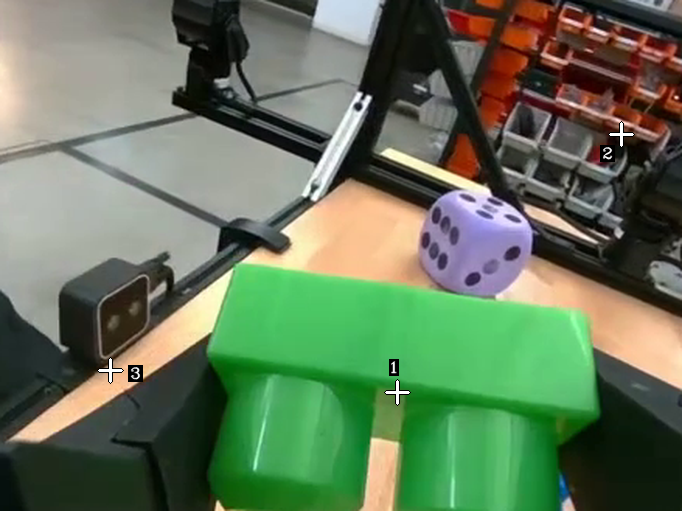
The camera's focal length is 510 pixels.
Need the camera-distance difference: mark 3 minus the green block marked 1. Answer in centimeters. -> About 21.3 centimeters further away.
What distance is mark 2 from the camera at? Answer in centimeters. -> Mark 2 sits about 203.9 centimeters away.
